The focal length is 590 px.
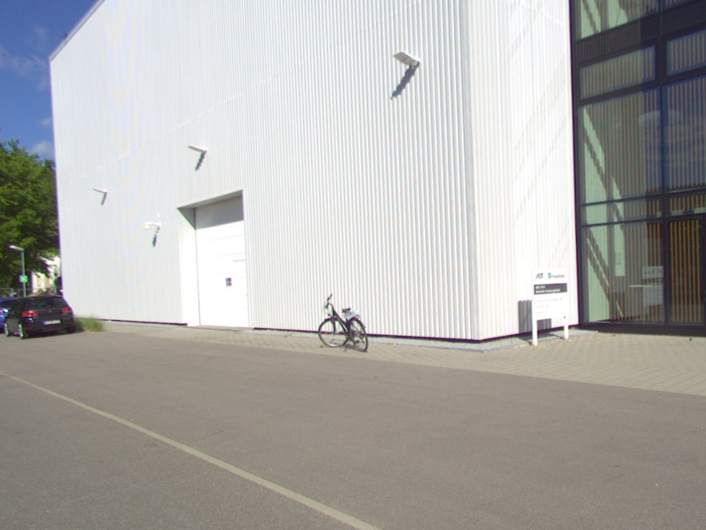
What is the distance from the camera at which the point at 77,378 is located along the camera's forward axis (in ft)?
38.4

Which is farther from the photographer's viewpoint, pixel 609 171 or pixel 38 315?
pixel 38 315

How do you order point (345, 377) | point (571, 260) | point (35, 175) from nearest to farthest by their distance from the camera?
point (345, 377) < point (571, 260) < point (35, 175)

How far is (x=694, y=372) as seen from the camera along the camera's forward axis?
7666 mm

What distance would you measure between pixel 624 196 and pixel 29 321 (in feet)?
66.2

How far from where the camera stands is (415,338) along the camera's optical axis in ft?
43.2

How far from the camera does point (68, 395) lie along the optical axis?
980 centimetres

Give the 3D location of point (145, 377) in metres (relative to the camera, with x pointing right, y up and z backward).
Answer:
(-3.76, -2.00, -11.10)

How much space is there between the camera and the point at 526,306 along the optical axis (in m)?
12.5

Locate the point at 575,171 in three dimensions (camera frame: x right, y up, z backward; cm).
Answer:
(544, 223, -1404)

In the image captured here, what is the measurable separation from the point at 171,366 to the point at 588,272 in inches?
385

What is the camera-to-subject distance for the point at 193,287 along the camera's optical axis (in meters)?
23.1

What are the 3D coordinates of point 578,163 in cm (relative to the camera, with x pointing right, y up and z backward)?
(550, 240, -1398)

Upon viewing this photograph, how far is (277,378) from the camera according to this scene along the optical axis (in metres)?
9.82

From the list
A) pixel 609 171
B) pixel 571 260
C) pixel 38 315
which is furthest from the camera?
pixel 38 315

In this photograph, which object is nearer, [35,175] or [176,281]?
[176,281]

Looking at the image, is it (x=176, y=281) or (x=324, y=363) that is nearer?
(x=324, y=363)

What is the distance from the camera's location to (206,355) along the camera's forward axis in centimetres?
1384

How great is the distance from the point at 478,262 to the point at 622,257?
3.91 m

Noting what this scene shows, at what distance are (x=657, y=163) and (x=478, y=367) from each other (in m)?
6.62

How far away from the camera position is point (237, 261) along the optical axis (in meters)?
20.7

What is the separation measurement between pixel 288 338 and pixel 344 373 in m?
6.42

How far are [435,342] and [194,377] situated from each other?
5.01m
